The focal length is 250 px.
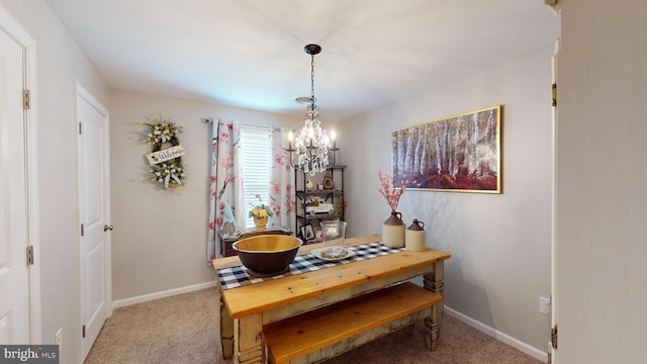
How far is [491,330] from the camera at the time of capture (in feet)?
7.20

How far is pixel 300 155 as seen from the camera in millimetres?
2266

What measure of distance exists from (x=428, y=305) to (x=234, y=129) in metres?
2.91

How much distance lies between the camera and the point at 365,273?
1.62 meters

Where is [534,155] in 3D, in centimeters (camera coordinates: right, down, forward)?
(166, -21, 194)

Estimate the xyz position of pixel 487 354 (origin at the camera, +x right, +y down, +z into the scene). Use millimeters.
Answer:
(1317, 1382, 1967)

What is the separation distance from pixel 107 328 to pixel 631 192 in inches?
139

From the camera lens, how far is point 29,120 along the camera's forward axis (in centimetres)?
122

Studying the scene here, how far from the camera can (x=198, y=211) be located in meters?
3.11

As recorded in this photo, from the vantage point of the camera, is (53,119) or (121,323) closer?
(53,119)

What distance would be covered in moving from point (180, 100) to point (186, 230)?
5.21 feet

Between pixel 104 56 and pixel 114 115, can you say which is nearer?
pixel 104 56

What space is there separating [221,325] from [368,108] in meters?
3.01

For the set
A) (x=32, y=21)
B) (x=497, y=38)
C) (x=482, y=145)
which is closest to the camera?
(x=32, y=21)

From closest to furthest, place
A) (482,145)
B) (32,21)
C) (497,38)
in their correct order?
1. (32,21)
2. (497,38)
3. (482,145)

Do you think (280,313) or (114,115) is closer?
(280,313)

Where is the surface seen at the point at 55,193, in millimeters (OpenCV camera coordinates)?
(-1630, 71, 1489)

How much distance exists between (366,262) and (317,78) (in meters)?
1.78

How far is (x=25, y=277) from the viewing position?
1184 millimetres

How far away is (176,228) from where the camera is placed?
9.78 ft

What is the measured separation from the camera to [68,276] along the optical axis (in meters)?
1.64

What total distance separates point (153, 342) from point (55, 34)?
237 cm

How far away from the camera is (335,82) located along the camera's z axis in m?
2.54
